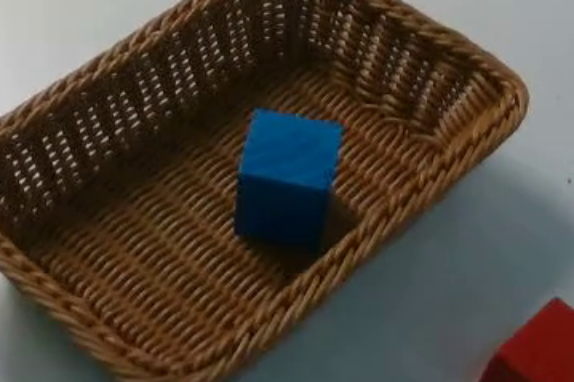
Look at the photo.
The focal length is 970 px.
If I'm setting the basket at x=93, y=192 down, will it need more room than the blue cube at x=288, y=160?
yes
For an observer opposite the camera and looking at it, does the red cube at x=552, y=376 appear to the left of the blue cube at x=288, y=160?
yes
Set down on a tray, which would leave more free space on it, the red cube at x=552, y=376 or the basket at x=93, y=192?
the red cube
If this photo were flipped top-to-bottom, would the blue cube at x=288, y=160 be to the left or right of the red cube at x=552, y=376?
left
